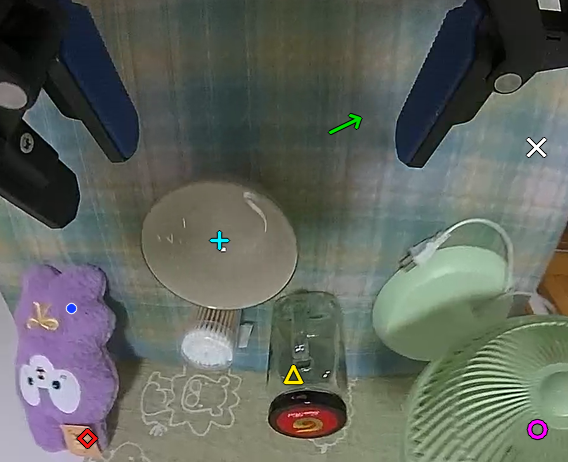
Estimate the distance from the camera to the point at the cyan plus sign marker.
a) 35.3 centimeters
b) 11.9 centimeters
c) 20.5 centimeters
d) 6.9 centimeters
a
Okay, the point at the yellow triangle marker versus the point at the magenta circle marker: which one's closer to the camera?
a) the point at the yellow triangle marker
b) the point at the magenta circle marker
b
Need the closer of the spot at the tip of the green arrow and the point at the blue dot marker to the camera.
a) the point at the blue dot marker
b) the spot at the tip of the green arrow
b
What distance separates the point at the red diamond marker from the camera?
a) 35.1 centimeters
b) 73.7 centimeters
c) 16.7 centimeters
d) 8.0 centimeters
a
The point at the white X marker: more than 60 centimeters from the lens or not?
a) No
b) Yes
a
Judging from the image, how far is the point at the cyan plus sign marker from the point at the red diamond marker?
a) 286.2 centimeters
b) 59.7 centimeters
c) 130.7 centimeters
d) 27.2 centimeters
d
